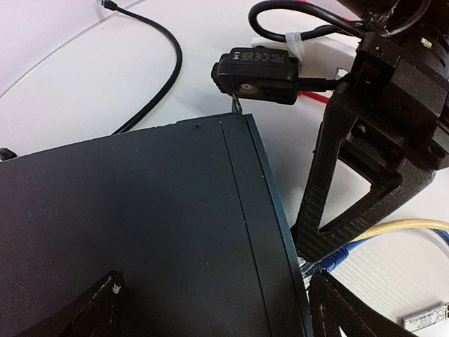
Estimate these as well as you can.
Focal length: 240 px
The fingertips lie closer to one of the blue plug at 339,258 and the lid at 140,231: the lid.
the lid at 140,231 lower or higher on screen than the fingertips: Higher.
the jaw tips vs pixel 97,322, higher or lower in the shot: Higher.
